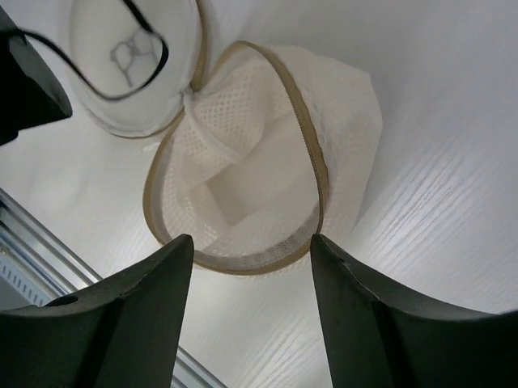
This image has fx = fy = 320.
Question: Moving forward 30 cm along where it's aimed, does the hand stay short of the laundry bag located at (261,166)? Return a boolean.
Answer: false

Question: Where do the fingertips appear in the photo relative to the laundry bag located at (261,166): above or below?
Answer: below

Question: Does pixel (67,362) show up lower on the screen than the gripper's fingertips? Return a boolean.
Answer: true

